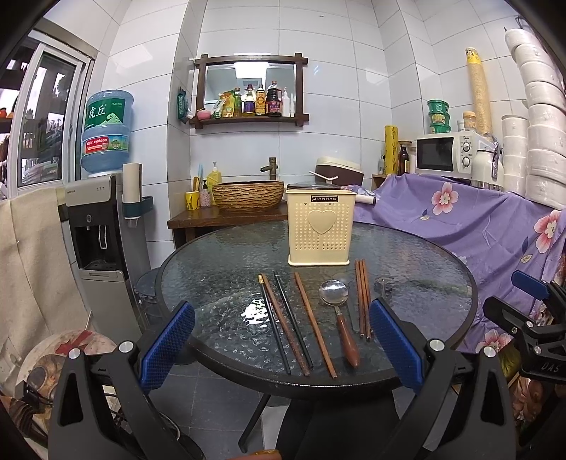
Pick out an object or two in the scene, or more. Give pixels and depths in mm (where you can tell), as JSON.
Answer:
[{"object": "water dispenser", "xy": [103, 226]}, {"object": "microwave", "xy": [449, 154], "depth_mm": 812}, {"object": "wooden-handled spoon", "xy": [334, 294], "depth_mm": 317}, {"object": "basin", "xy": [248, 195], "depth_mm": 986}, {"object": "cream perforated utensil holder", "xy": [321, 231], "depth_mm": 436}, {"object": "rice cooker", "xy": [339, 172], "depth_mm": 1192}]

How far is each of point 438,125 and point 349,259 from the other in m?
1.110

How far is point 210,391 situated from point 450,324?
979 mm

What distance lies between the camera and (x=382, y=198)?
3.403 feet

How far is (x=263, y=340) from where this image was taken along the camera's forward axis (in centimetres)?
24.7

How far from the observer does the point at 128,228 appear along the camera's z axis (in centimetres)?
79.2

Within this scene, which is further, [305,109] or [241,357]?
[305,109]

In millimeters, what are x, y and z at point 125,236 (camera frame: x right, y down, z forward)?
(-686, -9, 771)

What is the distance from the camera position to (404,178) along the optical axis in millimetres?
1107

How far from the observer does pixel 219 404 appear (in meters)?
0.706

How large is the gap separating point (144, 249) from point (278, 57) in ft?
4.851

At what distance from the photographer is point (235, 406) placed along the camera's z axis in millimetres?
711

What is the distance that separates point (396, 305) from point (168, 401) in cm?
101.4

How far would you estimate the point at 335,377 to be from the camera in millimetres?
183

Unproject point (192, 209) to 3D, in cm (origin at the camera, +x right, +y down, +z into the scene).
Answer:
(-53.3, -17.3, 119.7)

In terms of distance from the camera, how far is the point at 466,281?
341mm

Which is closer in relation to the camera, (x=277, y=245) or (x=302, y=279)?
(x=302, y=279)

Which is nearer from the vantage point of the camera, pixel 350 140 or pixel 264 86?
pixel 264 86
